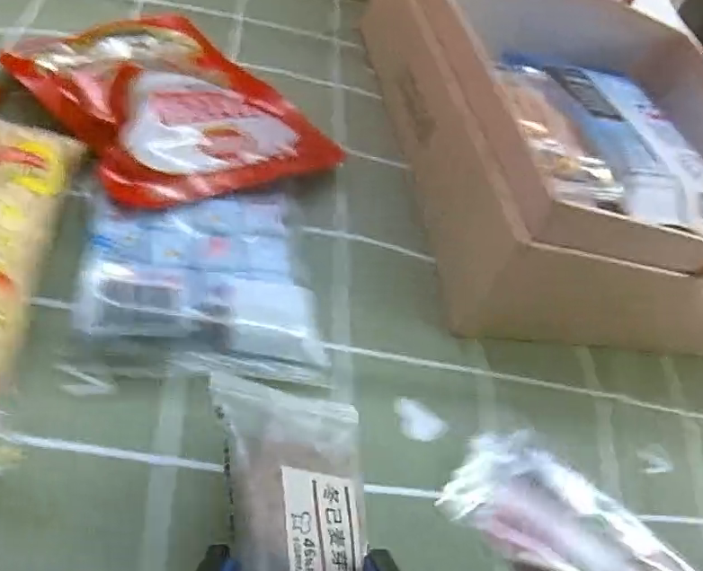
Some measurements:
Seen from the camera, the spot at (548, 9) lies at a depth of 33.9 cm.
Along the camera's viewing axis, the spot at (87, 311) is 17.2 cm out.
The camera's distance to the spot at (633, 437) comes out to 23.0 cm.
Along the camera's viewing axis, the spot at (240, 255) is 20.4 cm out.
Seen from the camera, the spot at (189, 384) lies at a depth of 18.5 cm.
A string stretched from the spot at (548, 9) to the spot at (87, 311) would measure 29.4 cm.
